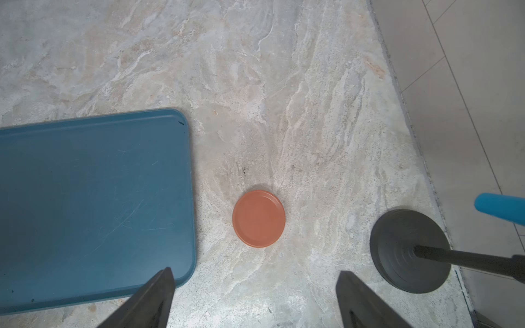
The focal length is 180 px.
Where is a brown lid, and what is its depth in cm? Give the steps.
Pixel: (259, 219)
Endpoints: (232, 218), (285, 218)
Apparent size = 285 − 232 = 53 px
Physical size ≈ 8.1 cm
Distance = focal length × physical size ÷ apparent size = 180 × 8.1 ÷ 53 = 27.5 cm
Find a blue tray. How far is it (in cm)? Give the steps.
Pixel: (97, 226)
Endpoints: (81, 118), (103, 298)
Apparent size = √((103 − 81)² + (298 − 118)²) = 181 px
Physical size ≈ 27.7 cm
Distance = focal length × physical size ÷ apparent size = 180 × 27.7 ÷ 181 = 27.5 cm
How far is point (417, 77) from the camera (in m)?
0.297
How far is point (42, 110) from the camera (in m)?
0.331
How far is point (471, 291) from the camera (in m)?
0.281
